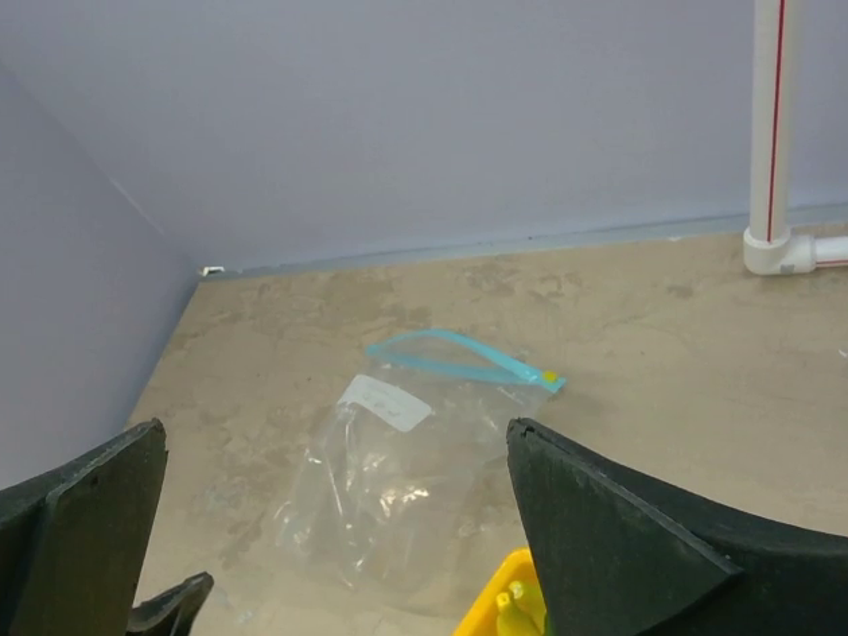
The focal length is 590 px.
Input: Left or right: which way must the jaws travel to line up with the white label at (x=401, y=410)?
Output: right
